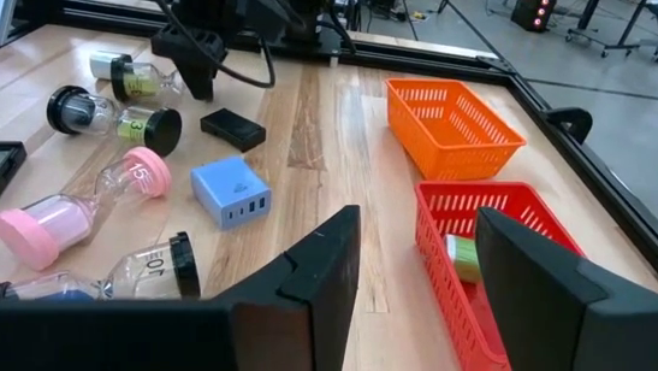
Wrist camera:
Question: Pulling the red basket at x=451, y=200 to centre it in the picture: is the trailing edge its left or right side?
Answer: right

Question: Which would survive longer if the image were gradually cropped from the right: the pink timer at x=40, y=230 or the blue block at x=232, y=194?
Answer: the pink timer

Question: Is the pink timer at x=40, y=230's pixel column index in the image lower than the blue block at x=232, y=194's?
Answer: yes

